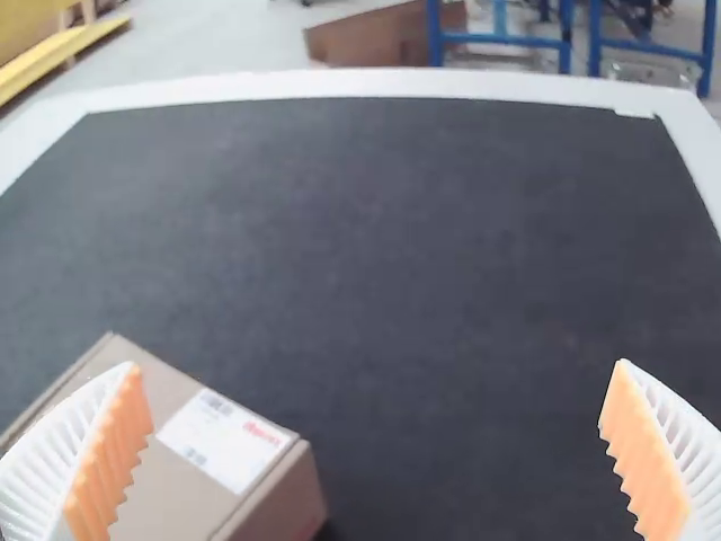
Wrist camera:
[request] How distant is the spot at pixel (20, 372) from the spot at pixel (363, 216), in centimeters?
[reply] 39.6 cm
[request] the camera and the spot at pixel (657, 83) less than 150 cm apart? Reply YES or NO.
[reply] NO
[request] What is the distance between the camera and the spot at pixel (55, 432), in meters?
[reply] 0.102 m
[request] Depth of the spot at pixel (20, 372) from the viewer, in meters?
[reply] 0.500 m
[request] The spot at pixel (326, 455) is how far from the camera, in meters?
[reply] 0.423 m
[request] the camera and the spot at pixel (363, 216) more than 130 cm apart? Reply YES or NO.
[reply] NO
